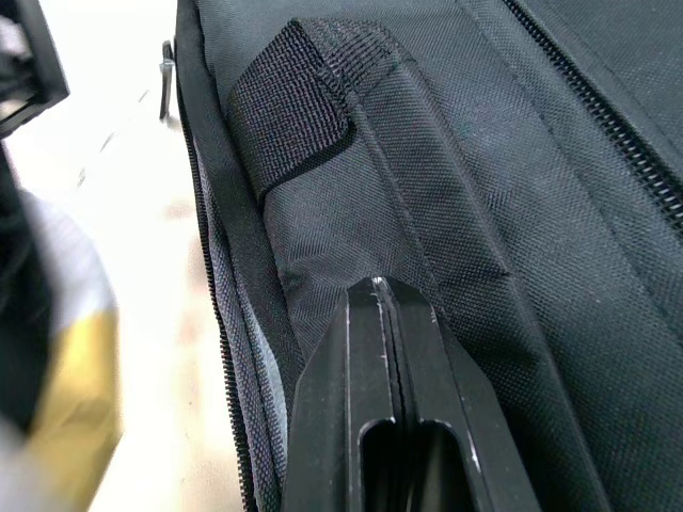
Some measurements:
<question>What's the distance between the handle located at (292, 124) and point (285, 240)? Roughly is fine. Answer in a sentence.</question>
<answer>The distance is about 0.04 m.</answer>
<question>Find the difference in distance from the camera, the handle located at (292, 124) versus point (474, 182). Roughly is fine. Tell me briefly.</question>
<answer>Roughly 0.03 m.</answer>
<question>Compare point (366, 237) with point (232, 45): which one is closer to the camera? Answer in a sentence.</question>
<answer>Point (366, 237) is nearer.</answer>
<question>What's the depth of point (385, 265) in this frame? Roughly is fine. Answer in a sentence.</question>
<answer>I'd estimate 0.11 m.</answer>
<question>Give the depth of point (569, 49) relative to the camera. Roughly is fine. Tell me briefly.</question>
<answer>Somewhere near 0.11 m.</answer>
